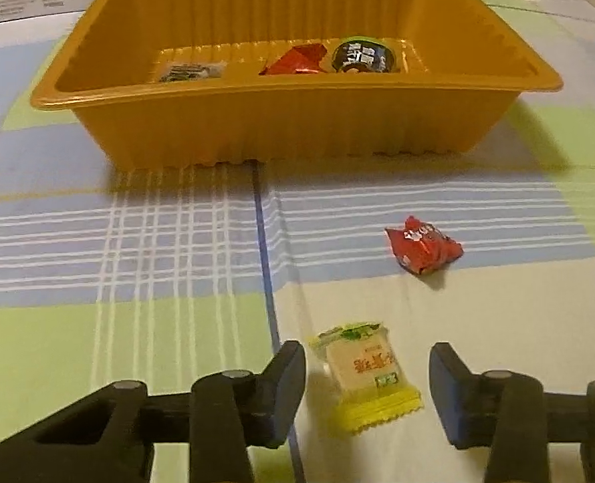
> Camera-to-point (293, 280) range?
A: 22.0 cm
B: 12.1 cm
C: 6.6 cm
A: 22.0 cm
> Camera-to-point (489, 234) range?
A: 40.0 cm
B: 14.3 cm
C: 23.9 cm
C: 23.9 cm
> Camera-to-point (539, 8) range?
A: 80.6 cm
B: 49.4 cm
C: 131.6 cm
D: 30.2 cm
B: 49.4 cm
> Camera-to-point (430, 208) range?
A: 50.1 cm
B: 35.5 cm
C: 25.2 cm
C: 25.2 cm
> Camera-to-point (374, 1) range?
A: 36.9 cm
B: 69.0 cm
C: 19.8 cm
A: 36.9 cm
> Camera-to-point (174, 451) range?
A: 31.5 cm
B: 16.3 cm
B: 16.3 cm
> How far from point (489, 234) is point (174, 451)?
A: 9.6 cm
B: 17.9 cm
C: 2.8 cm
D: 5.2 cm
B: 17.9 cm
